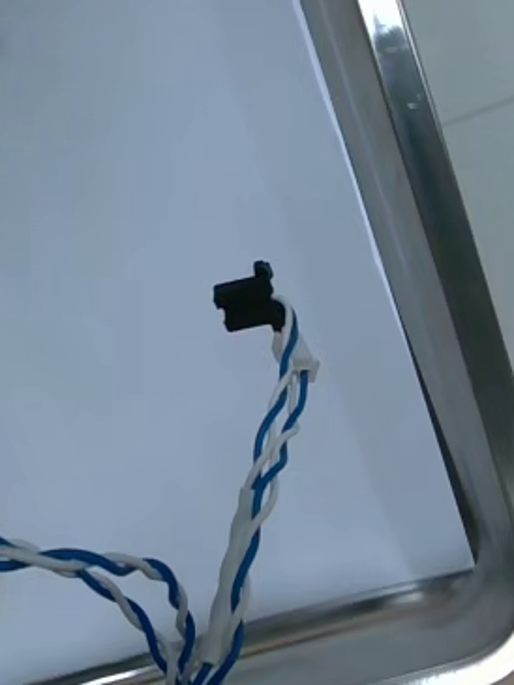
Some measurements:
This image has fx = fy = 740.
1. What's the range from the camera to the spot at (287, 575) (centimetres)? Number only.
24.9
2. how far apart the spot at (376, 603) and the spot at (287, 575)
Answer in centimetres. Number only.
3.1
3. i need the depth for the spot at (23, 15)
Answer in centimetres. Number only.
23.2
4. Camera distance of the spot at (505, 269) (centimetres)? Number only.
24.4
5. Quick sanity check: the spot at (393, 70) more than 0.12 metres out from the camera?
yes
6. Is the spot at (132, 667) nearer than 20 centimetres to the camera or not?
no
